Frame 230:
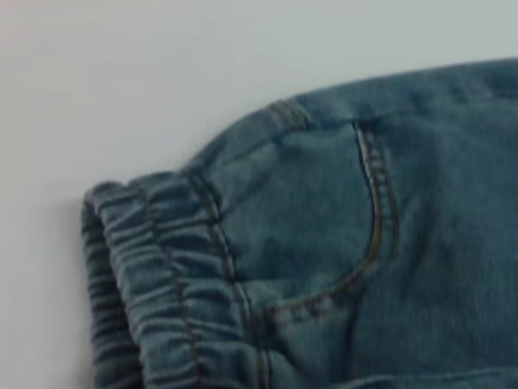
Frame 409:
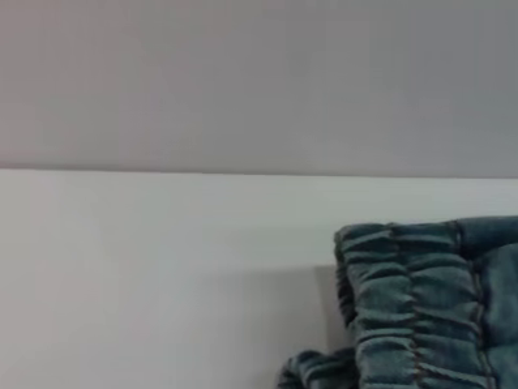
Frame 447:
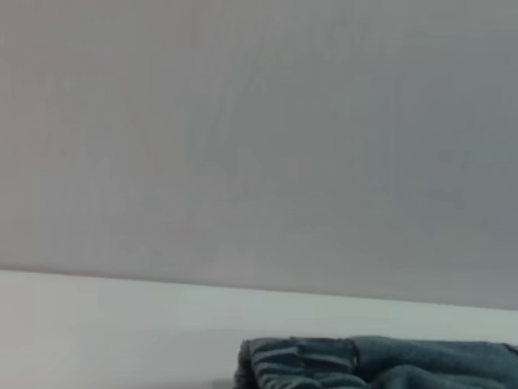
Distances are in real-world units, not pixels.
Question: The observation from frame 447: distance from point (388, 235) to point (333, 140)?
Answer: I get 6.2 cm.

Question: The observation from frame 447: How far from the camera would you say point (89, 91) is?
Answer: It's about 30.9 cm away.

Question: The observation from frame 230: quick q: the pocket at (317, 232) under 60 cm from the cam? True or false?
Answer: True.

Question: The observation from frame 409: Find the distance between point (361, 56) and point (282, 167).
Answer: Somewhere around 6.1 cm.

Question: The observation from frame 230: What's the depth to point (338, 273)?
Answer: It's 29.9 cm away.

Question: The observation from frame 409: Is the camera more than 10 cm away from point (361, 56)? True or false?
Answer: True.

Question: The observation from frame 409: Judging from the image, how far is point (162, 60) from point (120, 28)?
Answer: Just about 2.0 cm.

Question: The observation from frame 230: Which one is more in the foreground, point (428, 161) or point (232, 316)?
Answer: Point (232, 316) is in front.

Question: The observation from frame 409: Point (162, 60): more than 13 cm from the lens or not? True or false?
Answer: True.

